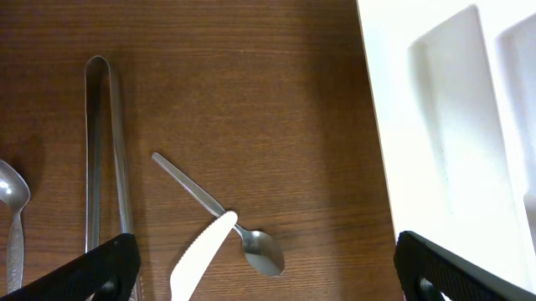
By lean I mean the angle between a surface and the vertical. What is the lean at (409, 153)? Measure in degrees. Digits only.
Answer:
89
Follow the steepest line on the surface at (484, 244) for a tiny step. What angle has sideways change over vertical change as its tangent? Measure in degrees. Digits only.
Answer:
9
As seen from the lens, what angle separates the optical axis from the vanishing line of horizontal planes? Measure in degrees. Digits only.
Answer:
84
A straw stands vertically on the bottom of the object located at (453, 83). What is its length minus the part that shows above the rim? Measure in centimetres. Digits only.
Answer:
5
